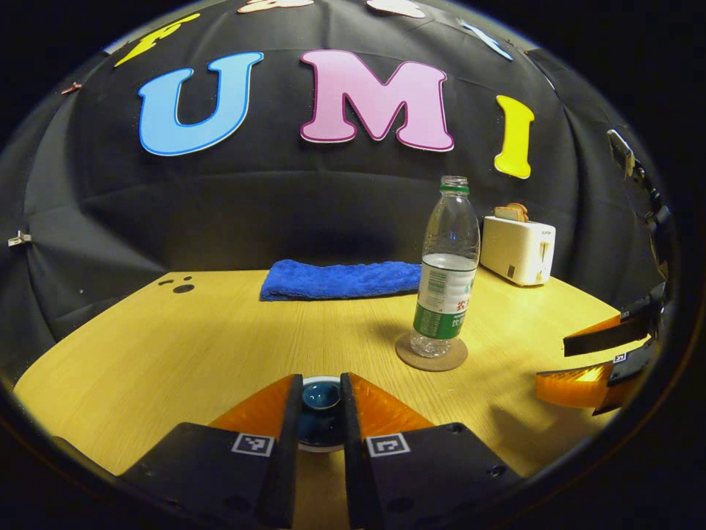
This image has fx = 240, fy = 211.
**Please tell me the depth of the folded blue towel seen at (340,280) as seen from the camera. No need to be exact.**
0.48 meters

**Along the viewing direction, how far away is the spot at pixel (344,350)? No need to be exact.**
0.27 meters

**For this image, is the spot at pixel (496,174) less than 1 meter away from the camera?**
yes

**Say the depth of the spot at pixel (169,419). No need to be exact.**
0.12 meters

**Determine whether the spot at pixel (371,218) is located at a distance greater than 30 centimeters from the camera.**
yes

